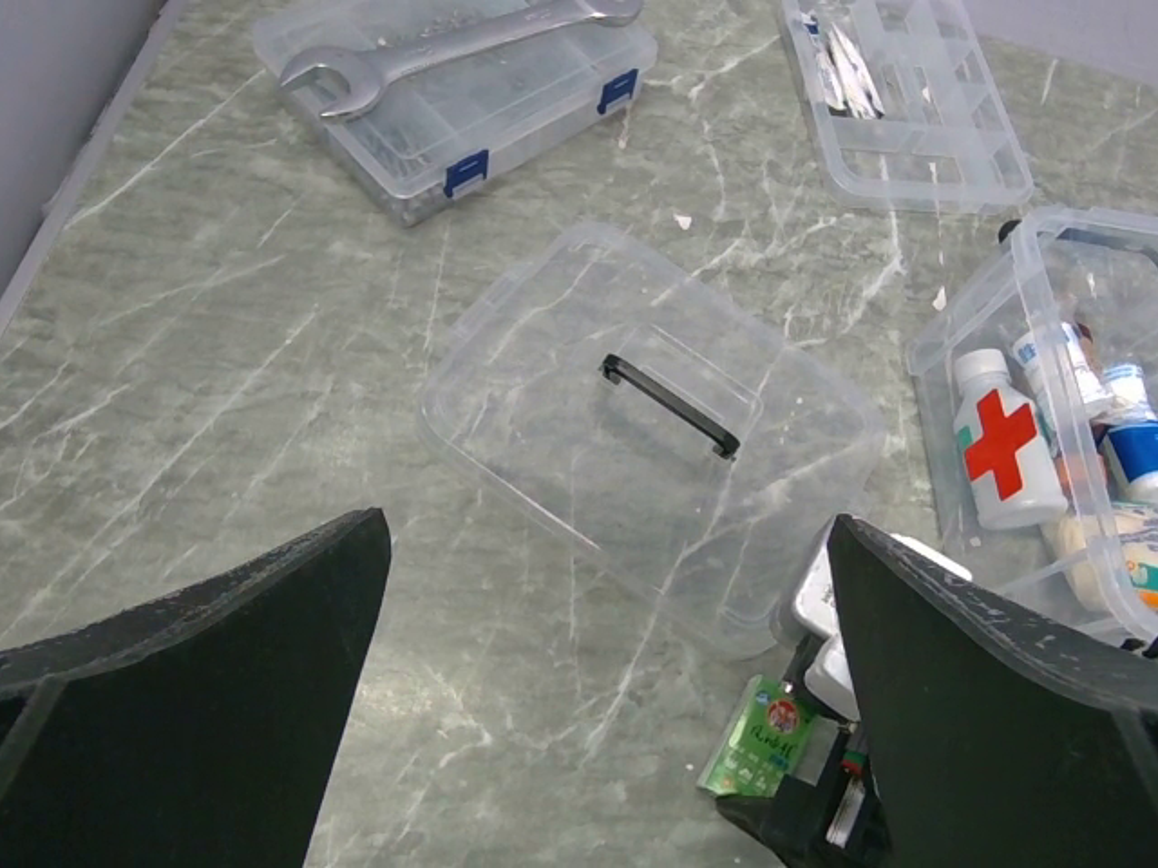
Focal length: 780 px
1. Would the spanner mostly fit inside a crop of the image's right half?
no
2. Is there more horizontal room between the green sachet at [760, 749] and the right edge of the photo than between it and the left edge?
no
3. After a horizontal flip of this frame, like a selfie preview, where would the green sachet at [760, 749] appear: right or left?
left
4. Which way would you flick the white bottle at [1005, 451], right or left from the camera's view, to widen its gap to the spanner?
right
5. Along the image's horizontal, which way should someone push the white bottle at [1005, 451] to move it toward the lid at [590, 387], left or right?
left
